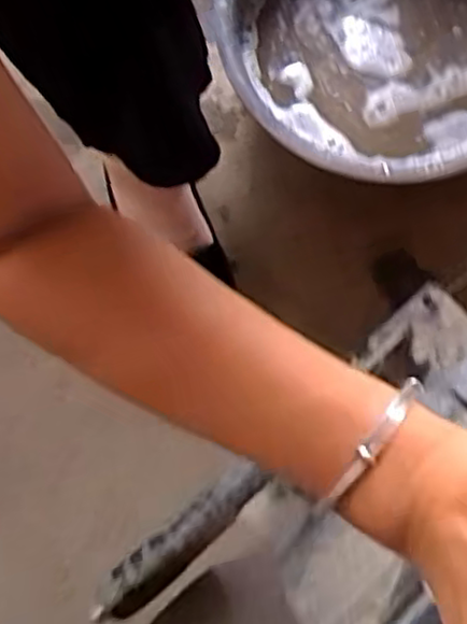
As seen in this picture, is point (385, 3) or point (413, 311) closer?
point (413, 311)

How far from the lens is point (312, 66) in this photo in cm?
76.6

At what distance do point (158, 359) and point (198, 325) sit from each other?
2.3 centimetres

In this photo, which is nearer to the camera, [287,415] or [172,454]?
[287,415]

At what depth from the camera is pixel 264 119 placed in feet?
2.29

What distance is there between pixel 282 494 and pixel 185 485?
0.21 metres

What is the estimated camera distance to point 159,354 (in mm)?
310

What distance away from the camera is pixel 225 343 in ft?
1.04

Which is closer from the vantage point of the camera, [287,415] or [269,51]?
[287,415]

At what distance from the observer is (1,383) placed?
77.2 cm

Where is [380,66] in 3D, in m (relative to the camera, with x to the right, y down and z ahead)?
(0.153, -0.256, 0.763)

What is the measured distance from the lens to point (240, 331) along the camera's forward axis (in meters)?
0.32

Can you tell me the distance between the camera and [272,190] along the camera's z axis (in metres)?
0.78

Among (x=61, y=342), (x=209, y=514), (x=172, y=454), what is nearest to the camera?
(x=61, y=342)

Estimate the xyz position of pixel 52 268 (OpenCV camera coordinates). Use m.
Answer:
(-0.074, -0.018, 0.309)

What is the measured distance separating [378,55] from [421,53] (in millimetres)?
47

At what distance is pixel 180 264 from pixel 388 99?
50.3cm

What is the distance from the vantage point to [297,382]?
0.31 m

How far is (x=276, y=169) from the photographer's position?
789 millimetres

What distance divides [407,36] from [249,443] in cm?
60.7

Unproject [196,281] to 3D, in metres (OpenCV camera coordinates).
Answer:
(-0.016, -0.014, 0.329)

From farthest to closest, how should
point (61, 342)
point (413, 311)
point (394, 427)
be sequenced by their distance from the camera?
point (413, 311) → point (61, 342) → point (394, 427)

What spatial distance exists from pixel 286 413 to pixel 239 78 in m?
0.48
